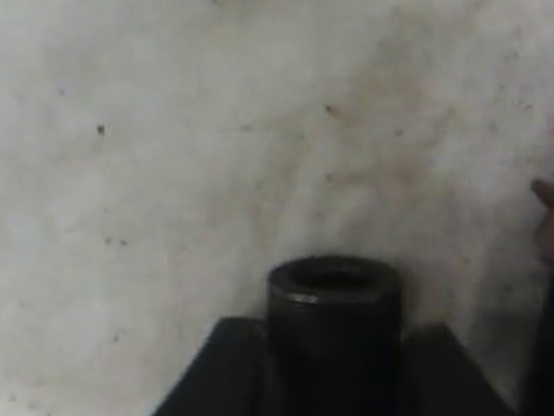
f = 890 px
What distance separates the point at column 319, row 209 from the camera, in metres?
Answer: Maybe 0.121 m.
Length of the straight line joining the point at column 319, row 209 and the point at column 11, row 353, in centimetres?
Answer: Just about 4.7 cm.
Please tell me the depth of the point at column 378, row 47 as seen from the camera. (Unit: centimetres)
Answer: Looks like 11.4 cm.
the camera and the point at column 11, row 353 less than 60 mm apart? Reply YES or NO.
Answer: NO
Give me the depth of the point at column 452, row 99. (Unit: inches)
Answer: 4.6 in.
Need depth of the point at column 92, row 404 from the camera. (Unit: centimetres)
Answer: 12.9 cm, roughly.
